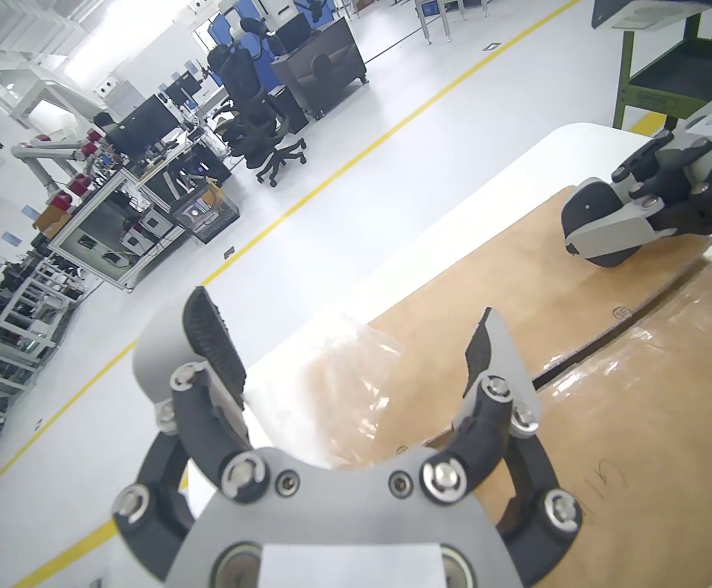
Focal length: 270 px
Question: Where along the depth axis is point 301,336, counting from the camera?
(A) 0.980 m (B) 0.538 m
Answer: (B)

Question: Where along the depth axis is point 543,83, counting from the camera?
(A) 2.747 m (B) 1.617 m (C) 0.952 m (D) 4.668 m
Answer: (B)

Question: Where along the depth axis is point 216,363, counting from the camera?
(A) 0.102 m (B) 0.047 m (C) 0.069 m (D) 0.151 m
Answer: (A)

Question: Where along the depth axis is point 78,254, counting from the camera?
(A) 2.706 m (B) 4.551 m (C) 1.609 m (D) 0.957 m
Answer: (A)

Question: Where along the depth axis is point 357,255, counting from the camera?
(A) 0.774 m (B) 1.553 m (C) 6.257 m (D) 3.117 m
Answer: (B)

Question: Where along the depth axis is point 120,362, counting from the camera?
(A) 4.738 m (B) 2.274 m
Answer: (B)

